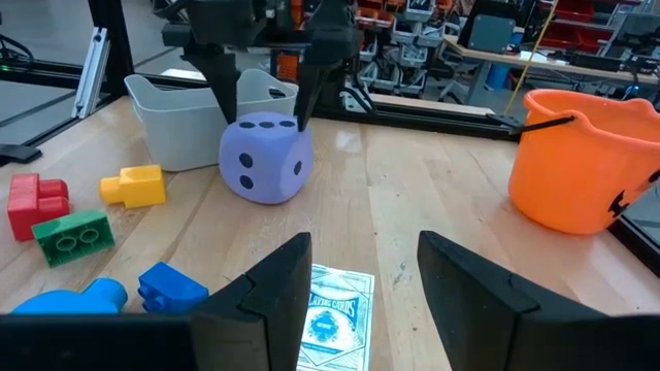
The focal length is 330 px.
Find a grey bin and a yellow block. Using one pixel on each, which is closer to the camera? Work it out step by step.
Grey bin: at (197, 114), depth: about 37.1 cm
Yellow block: at (135, 186), depth: about 32.9 cm
Comparison: 32.9 < 37.1
Closer to the camera: yellow block
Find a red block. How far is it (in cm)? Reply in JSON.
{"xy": [36, 199], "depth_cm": 28.8}
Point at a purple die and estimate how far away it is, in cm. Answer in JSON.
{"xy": [266, 159], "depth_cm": 33.7}
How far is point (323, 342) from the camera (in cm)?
22.3
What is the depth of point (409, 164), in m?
0.496
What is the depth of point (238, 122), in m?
0.355
